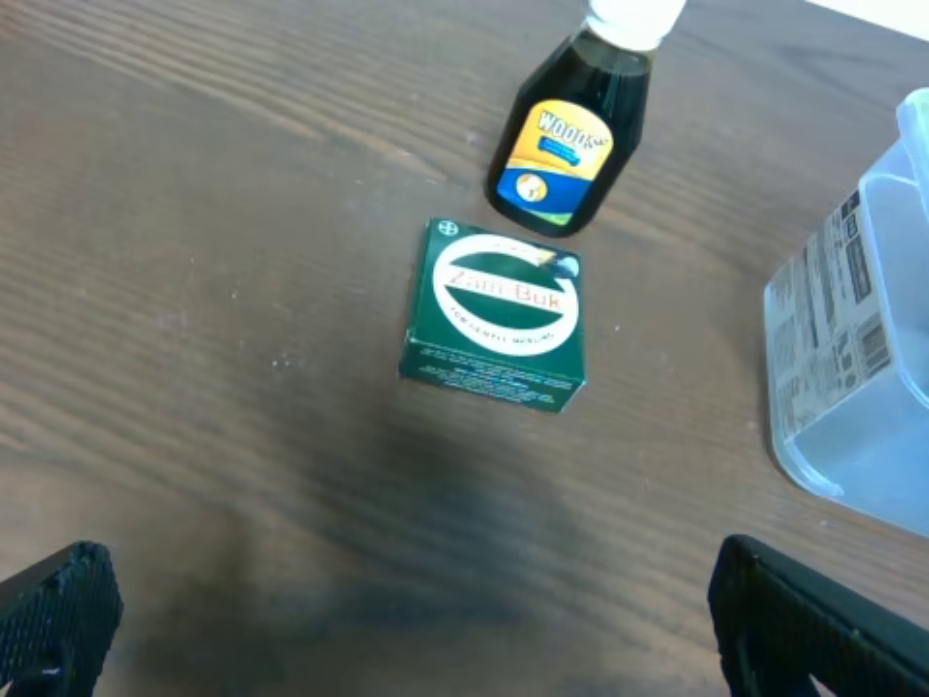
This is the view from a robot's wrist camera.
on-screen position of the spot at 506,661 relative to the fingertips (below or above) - Below.
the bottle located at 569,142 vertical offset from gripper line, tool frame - 3.6 centimetres up.
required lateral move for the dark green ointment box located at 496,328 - Right.
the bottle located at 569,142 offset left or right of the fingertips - 6.9 centimetres to the right.
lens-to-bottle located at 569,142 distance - 25.2 centimetres.
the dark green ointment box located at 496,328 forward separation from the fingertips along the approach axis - 13.4 centimetres.
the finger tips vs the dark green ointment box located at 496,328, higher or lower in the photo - Lower.
